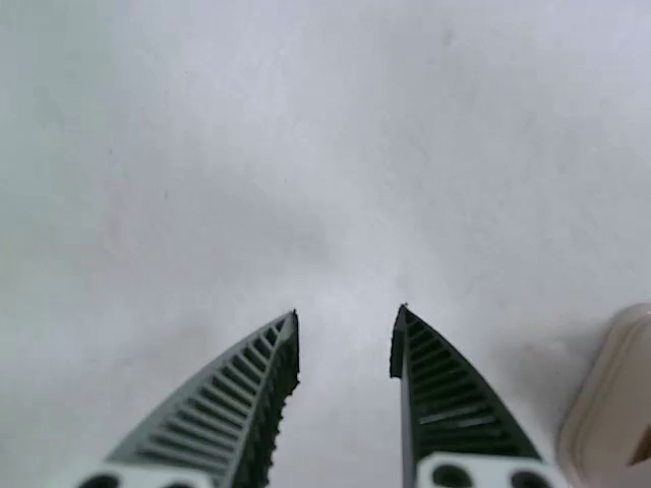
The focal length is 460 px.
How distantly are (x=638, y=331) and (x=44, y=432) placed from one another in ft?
0.66

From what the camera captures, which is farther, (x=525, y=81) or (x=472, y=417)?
(x=525, y=81)

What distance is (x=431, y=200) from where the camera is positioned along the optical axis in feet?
0.52

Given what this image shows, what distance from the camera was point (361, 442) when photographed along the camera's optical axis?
15.8 centimetres

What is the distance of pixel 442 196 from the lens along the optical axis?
15.9cm

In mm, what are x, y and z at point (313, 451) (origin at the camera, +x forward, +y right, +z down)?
(157, -4, 71)

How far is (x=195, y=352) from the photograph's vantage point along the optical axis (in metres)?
0.15

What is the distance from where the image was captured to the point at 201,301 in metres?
0.15

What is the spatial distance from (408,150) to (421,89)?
21 millimetres

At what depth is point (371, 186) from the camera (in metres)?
0.16

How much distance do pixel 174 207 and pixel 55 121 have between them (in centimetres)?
4.6

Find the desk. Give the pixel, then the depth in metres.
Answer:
(306, 123), 0.155 metres

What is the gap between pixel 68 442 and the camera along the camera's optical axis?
15.1 cm

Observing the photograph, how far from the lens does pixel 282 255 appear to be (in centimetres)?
15.6

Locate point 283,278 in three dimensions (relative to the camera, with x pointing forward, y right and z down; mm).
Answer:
(156, -14, 12)

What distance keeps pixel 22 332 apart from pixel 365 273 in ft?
0.37

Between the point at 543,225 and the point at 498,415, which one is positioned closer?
the point at 498,415
